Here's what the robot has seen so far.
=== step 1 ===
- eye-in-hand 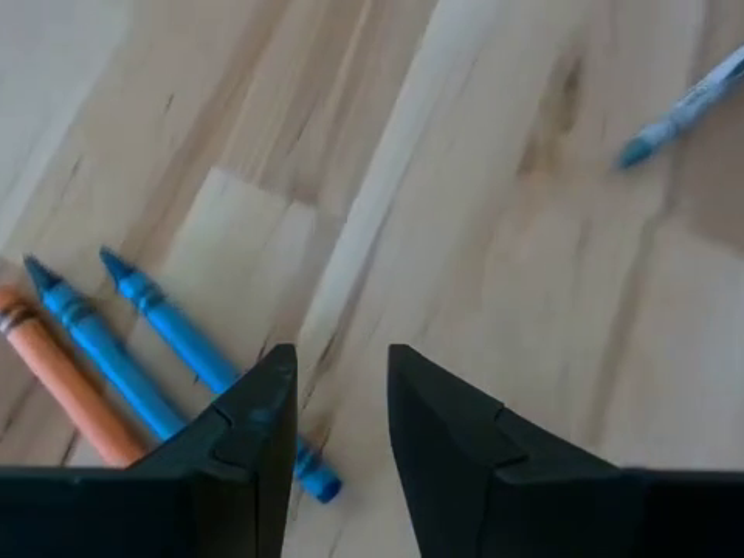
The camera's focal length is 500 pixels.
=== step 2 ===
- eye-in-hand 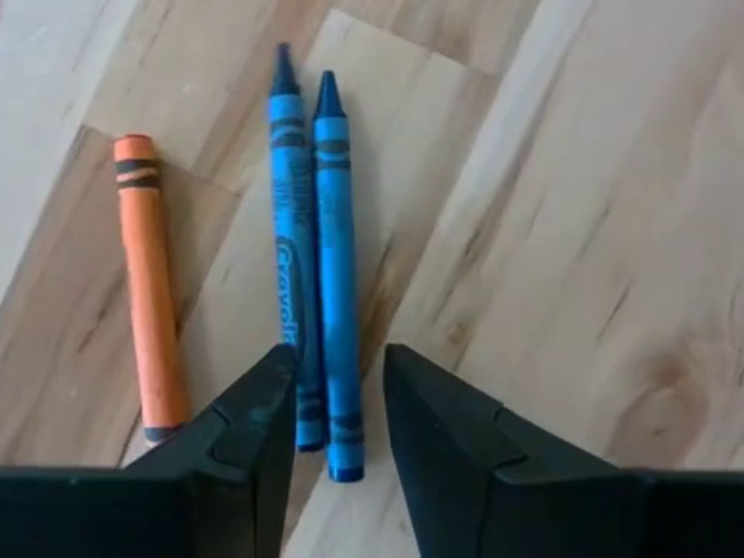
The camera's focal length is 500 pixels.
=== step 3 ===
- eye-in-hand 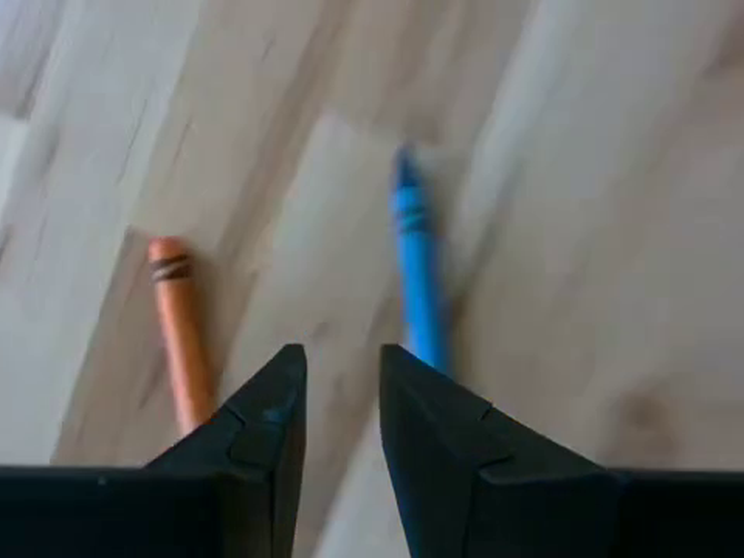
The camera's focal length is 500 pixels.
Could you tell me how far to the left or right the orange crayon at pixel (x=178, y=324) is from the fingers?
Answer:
The side-to-side move that centers the gripper on the orange crayon at pixel (x=178, y=324) is 1.8 inches left.
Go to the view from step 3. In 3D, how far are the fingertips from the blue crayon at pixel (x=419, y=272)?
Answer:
From the end effector fingertips to the blue crayon at pixel (x=419, y=272) it is 1.4 inches.
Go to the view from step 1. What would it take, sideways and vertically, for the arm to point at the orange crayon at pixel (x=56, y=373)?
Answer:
In the wrist camera view, aligning the jaws with the orange crayon at pixel (x=56, y=373) takes a move of 3.0 inches left and 0.5 inches down.
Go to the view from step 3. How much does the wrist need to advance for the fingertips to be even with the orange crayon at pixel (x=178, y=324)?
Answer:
In the gripper's forward direction, the gap from the tips to the orange crayon at pixel (x=178, y=324) measures 1.3 inches.
